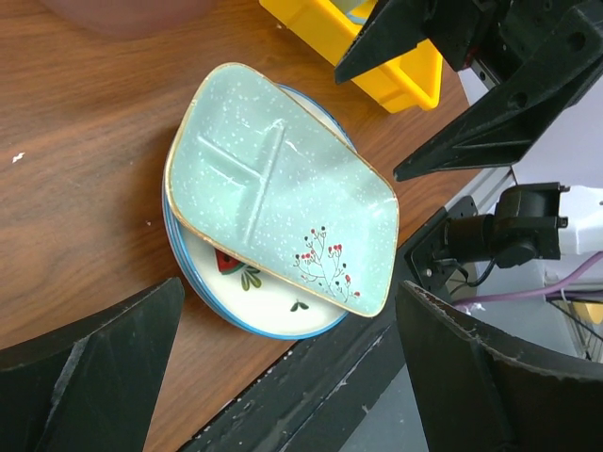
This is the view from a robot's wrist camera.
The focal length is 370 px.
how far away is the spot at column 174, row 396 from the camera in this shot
26.8 cm
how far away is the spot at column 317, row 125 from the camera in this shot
29.9 cm
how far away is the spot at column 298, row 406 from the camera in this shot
32.9 cm
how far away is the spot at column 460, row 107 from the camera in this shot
61.9 cm
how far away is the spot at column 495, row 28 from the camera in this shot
22.4 cm
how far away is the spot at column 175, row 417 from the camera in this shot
26.6 cm
